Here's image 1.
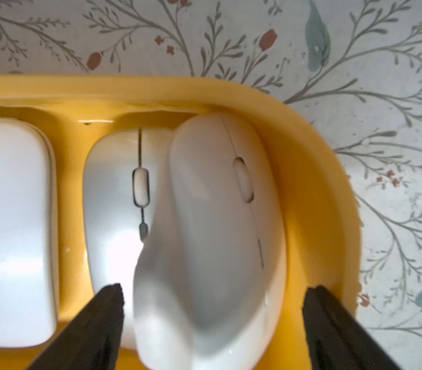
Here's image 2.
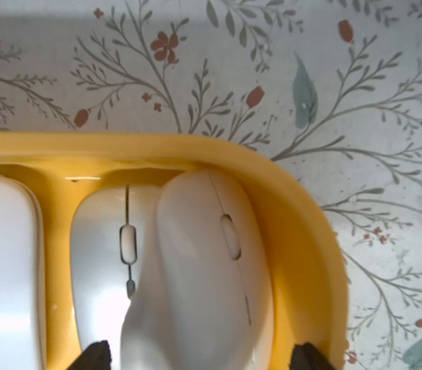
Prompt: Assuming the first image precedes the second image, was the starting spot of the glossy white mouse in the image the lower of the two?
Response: no

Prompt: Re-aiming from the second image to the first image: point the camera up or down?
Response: down

